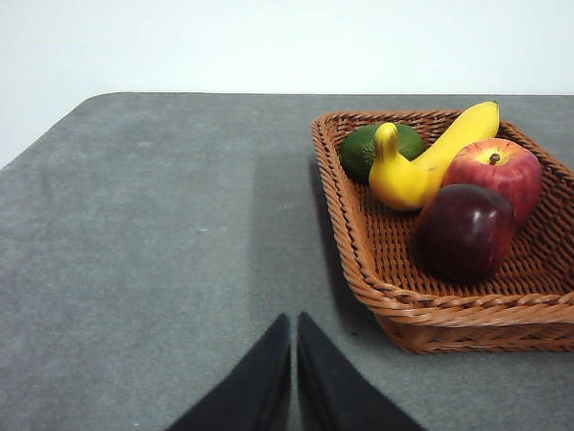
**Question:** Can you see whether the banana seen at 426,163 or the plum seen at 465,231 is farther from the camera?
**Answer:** The banana.

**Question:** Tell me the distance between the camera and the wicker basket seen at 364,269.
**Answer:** 230 millimeters.

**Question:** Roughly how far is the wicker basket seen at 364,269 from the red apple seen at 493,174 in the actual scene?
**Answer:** 147 millimeters.

